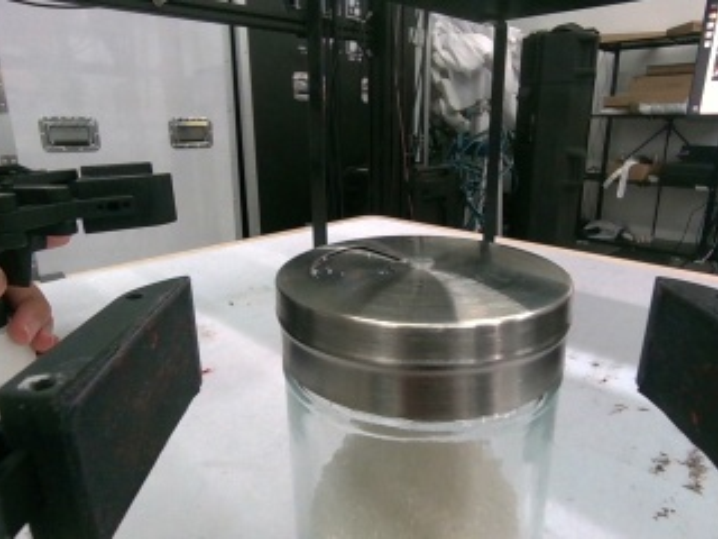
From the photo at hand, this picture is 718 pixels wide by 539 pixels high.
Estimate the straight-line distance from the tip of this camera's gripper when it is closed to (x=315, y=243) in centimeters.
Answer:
20.8

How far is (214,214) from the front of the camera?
1882 mm

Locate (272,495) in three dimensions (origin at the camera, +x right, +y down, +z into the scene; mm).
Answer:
(-30, 80, 174)

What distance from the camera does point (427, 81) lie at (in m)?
2.512

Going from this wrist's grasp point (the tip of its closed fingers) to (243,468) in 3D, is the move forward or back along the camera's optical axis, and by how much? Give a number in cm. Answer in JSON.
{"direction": "forward", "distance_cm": 7.5}

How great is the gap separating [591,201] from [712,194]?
75.7 centimetres

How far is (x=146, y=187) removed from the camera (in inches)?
8.76

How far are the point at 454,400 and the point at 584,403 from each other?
188mm

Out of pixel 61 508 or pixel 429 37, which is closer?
pixel 61 508

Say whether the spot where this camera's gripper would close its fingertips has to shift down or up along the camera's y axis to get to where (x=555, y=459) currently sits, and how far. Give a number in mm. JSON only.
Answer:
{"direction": "down", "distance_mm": 67}

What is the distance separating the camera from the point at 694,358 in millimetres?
82

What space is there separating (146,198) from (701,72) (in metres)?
1.522

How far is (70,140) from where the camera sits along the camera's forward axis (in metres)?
1.532

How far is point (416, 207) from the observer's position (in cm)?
201.1

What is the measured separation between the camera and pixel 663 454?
0.186m

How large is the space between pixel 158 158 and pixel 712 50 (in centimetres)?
170.1

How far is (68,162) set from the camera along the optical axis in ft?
5.057

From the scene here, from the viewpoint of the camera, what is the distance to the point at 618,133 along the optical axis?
2.960 m

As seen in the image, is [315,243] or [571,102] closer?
[315,243]

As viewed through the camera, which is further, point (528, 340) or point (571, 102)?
point (571, 102)

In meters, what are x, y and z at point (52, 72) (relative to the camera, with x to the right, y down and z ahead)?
(-0.916, -0.588, 1.472)

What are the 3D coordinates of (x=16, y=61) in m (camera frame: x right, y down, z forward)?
(-0.979, -0.595, 1.410)

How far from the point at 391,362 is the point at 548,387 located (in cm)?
2.6

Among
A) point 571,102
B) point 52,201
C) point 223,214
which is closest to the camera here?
point 52,201

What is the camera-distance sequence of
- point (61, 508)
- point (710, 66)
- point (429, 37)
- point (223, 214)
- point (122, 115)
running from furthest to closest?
point (429, 37), point (223, 214), point (122, 115), point (710, 66), point (61, 508)

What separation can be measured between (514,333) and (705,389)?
43 mm

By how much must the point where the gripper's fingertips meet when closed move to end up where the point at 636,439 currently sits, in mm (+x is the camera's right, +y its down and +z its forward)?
(101, 63, 83)
